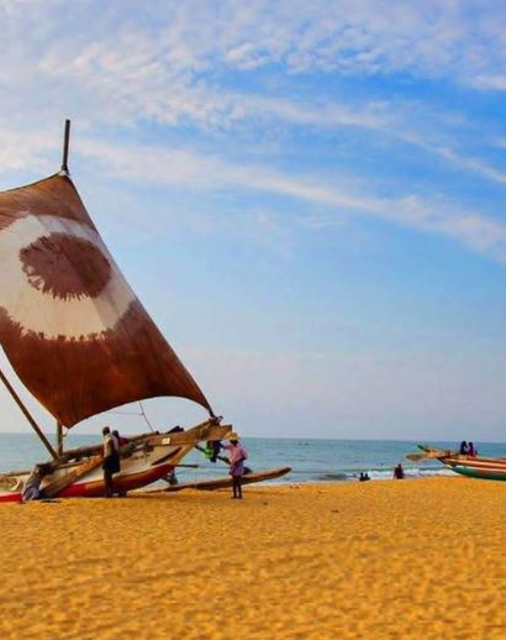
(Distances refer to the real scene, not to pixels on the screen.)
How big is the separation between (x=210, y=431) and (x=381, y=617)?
37.6ft

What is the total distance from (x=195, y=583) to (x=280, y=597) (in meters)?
1.23

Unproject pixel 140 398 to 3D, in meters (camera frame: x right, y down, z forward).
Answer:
(-2.95, 2.05, 20.91)

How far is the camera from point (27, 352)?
20.1m

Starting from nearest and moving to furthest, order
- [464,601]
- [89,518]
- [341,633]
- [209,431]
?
[341,633], [464,601], [89,518], [209,431]

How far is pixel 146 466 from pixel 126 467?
1.71 ft

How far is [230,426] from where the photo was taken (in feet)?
66.1

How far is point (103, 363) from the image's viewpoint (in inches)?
804

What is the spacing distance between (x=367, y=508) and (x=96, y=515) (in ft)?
25.8

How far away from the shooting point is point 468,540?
48.9ft

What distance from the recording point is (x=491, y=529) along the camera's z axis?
1702 centimetres

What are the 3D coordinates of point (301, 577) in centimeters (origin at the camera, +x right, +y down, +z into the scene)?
(66, 350, 1096)

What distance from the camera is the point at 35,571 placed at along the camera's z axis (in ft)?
34.8

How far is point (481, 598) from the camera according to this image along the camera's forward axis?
10012mm

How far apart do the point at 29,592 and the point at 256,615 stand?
273 cm

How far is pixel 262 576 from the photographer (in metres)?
11.0

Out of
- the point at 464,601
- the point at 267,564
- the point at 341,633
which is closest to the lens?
the point at 341,633

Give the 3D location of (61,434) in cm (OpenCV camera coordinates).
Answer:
(-491, 292, 2047)

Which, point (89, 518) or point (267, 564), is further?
point (89, 518)

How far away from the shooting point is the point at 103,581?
10.2 metres

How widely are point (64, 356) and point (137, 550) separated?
8.80 meters

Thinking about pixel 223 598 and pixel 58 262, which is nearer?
pixel 223 598

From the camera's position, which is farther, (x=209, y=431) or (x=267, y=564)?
(x=209, y=431)
